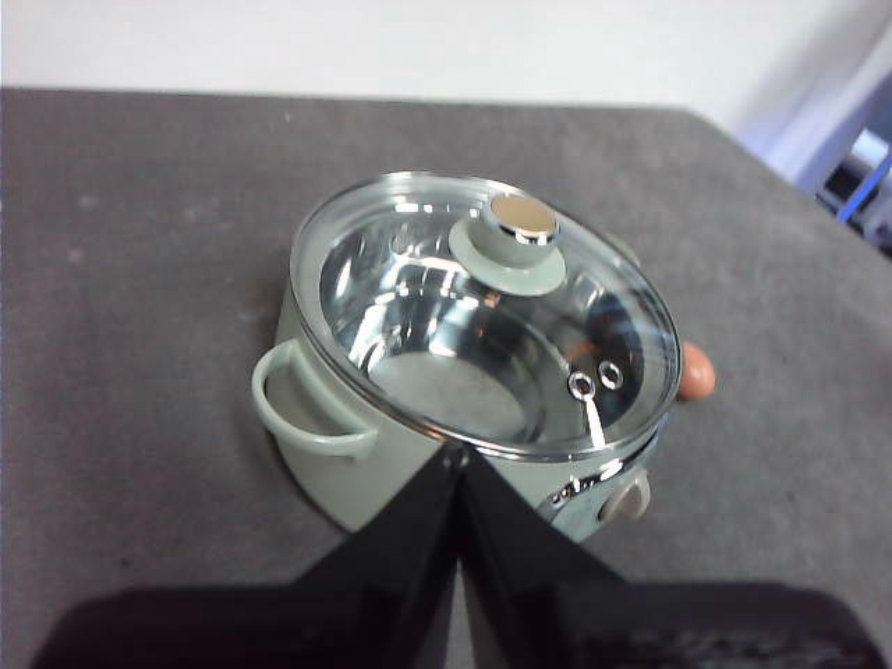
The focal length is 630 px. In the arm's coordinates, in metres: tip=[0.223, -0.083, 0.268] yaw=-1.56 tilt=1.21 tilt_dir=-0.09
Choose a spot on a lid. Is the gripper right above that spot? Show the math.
Lid: pixel (466, 314)
Going straight down, the gripper lands: below the image
Gap right in the image: about 0.059 m
Gap up in the image: about 0.291 m
Image right, in the arm's axes = (cos(yaw), sin(yaw)) = (cos(-1.56), sin(-1.56)) = (0.011, -1.000)
Image up, in the arm's axes = (-sin(yaw), cos(yaw)) = (1.000, 0.011)
Move = gap right * image right + gap up * image up = 0.059 * (0.011, -1.000) + 0.291 * (1.000, 0.011) = (0.292, -0.056) m
Target = tip + move = (0.223, -0.083) + (0.292, -0.056) = (0.515, -0.139) m
Length of the move = sqrt(0.292^2 + (-0.056)^2) = 0.297 m
Lined up (within 0.02 m)? 0.297 >= 0.02, so no
